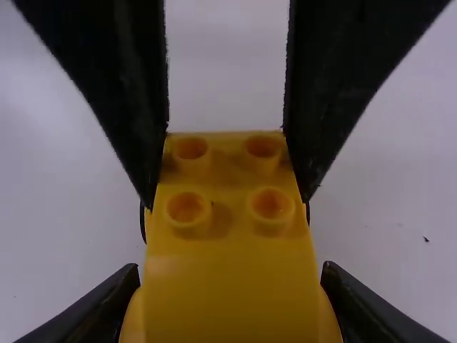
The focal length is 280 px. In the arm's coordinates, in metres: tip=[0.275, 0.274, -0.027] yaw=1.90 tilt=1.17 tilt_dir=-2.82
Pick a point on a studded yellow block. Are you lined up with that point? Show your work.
Studded yellow block: pixel (230, 276)
Spot straight below the gripper: (231, 277)
Gap right in the image ≈ -0.001 m
Gap up in the image ≈ -0.015 m
Image right, in the arm's axes = (cos(yaw), sin(yaw)) = (cos(1.90), sin(1.90)) = (-0.323, 0.946)
Image up, in the arm's axes = (-sin(yaw), cos(yaw)) = (-0.946, -0.323)
Move = gap right · image right + gap up · image up = -0.001 · (-0.323, 0.946) + (-0.015) · (-0.946, -0.323) = (0.015, 0.004) m
New position = tip + move = (0.275, 0.274) + (0.015, 0.004) = (0.290, 0.278) m
Length of the move = √(0.015² + 0.004²) = 0.016 m
Lined up (within 0.02 m)? 0.016 < 0.02, so yes
